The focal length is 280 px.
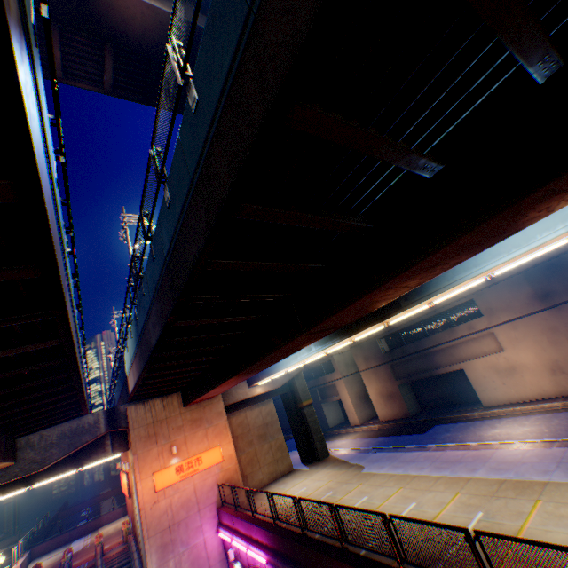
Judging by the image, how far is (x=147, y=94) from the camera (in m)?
16.7

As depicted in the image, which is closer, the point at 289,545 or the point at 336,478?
the point at 289,545

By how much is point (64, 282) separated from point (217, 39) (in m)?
4.90

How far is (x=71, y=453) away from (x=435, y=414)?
29279 mm

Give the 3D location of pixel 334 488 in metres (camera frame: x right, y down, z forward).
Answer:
(3.10, 12.65, 17.56)

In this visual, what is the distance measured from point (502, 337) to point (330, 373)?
68.8ft

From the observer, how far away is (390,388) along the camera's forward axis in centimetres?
3141

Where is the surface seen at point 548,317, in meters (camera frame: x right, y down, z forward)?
(18.83, 2.37, 20.19)

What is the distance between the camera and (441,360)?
26859 mm

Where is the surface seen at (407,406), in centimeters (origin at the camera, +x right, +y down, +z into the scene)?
(1311, 1292, 3008)

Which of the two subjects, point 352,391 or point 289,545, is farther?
point 352,391

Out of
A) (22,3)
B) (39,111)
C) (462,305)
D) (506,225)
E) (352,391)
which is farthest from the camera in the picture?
(352,391)

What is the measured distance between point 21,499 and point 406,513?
369ft

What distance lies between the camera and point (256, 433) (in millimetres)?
25047

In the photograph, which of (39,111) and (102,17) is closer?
(39,111)

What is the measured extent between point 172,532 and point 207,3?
1138 inches

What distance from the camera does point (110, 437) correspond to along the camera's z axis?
19188 mm

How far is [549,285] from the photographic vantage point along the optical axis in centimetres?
2002

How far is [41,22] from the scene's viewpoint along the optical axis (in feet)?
42.1

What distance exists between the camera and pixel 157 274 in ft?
27.8

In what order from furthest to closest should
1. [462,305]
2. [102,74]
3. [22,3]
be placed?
[462,305] → [102,74] → [22,3]

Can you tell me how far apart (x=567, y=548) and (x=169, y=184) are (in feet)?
34.7

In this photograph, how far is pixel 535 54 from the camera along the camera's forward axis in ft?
11.4
